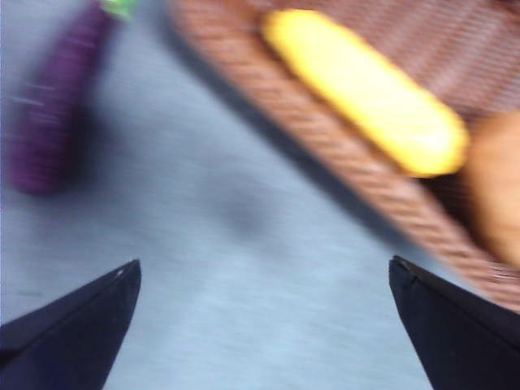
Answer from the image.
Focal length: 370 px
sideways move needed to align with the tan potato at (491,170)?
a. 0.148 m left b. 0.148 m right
b
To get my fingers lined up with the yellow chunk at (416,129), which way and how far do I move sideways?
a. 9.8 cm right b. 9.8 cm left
a
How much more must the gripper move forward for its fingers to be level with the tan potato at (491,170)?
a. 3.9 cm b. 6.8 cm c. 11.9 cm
c
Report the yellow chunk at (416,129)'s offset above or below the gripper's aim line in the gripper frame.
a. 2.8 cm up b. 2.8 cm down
a
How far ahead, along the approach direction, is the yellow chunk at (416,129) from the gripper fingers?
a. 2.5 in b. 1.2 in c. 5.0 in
c
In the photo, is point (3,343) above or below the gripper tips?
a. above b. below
b
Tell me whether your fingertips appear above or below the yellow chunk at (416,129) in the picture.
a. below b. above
a
